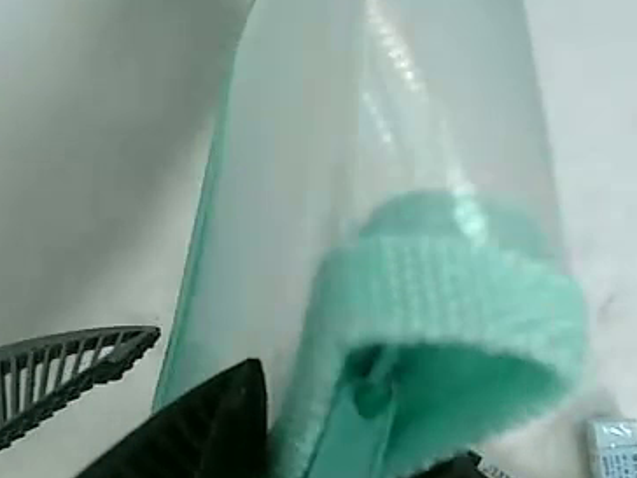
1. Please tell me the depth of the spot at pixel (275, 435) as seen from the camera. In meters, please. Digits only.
0.123
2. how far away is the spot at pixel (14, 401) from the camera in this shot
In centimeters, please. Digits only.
19.6
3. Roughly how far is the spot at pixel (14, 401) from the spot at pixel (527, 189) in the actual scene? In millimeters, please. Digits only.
165
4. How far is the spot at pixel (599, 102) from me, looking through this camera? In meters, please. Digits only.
0.265
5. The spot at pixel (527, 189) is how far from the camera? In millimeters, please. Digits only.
256
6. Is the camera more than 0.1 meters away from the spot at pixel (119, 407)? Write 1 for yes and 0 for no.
1
